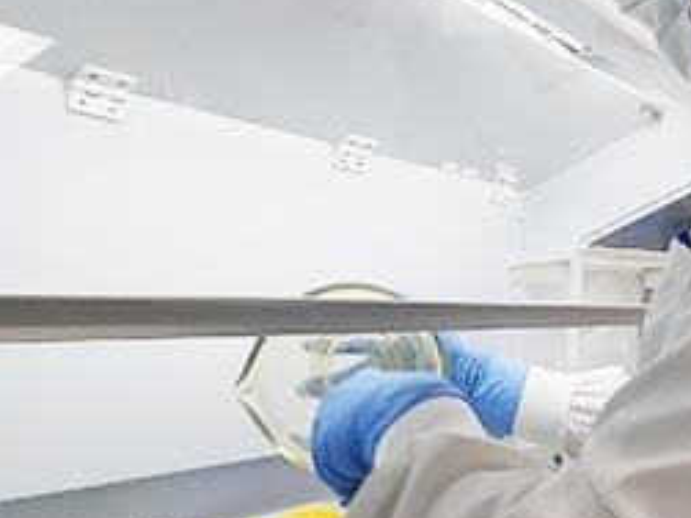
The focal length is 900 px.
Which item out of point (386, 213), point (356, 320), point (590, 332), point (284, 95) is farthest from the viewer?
point (590, 332)

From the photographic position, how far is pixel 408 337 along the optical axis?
132cm

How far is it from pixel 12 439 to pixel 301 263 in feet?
1.96

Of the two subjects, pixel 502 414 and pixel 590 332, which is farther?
pixel 590 332

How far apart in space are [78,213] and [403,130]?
765 mm

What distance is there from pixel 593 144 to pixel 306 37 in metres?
1.23

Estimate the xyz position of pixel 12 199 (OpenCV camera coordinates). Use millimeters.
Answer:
(-449, -80, 1251)

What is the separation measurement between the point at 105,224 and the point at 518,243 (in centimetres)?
135

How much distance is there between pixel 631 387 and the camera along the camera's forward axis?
58 centimetres

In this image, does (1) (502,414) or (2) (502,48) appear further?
(2) (502,48)

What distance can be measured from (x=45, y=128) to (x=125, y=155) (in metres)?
0.14

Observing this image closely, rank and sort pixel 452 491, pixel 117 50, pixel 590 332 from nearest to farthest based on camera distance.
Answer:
pixel 452 491
pixel 117 50
pixel 590 332

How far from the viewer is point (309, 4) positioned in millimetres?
1400

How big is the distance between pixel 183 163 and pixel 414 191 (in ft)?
2.21

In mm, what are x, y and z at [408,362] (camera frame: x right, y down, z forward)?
(94, 151, 1301)

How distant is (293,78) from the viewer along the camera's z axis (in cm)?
153

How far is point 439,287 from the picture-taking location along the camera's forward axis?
206 centimetres

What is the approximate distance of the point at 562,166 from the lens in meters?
2.45

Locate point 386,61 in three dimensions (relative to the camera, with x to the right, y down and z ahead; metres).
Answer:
(0.08, -0.36, 1.63)

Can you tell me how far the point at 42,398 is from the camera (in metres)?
1.37

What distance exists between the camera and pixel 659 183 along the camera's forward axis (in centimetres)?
249

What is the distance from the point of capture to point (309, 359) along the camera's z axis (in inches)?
49.3

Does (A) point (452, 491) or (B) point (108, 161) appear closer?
(A) point (452, 491)
